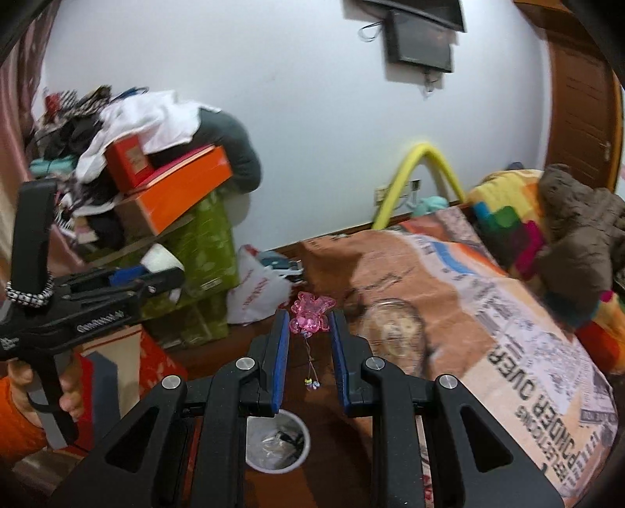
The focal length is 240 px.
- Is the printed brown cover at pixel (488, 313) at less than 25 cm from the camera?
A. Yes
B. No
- B
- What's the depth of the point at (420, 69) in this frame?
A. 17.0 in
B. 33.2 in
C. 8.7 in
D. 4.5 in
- B
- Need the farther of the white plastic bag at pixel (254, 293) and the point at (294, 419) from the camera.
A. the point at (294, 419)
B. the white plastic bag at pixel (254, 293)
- B
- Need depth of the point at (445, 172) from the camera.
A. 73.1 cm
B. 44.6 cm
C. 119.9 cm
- C
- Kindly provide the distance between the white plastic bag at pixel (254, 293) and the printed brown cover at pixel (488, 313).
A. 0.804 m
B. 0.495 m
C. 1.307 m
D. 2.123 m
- A
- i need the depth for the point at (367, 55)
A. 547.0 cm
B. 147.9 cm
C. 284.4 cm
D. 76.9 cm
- D
